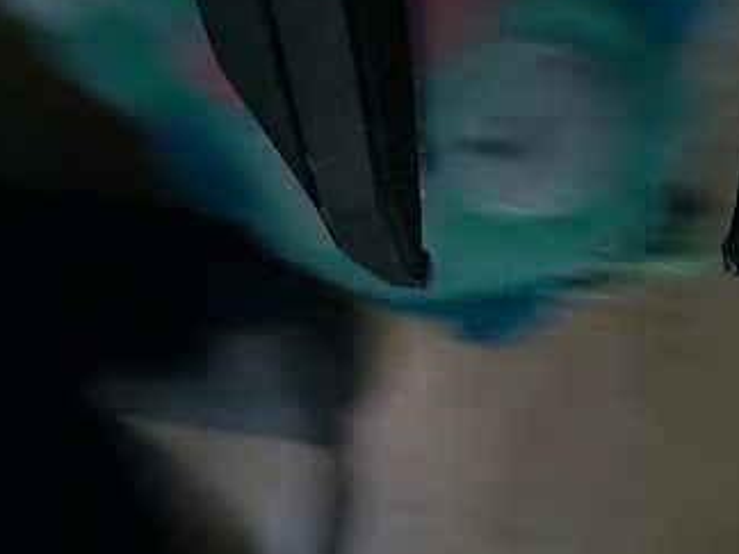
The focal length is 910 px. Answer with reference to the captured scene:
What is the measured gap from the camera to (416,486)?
0.867ft

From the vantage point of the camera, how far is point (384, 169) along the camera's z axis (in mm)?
89

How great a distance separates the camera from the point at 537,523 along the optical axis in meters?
0.27

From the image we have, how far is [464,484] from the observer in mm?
260

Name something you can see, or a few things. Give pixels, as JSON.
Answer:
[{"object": "teal toy", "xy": [523, 99]}]

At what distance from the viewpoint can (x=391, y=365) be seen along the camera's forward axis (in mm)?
225

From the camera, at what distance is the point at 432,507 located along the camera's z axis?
27.2cm

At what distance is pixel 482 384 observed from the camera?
0.733 ft

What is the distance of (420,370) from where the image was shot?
22.4cm

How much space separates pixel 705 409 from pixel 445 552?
4.45 inches

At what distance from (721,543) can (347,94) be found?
0.751 feet

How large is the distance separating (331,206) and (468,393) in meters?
0.14

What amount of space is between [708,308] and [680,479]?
7.0 centimetres

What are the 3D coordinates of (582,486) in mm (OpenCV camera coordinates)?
(60, 59, 249)

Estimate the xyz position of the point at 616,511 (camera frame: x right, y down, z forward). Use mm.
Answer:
(72, 68, 256)
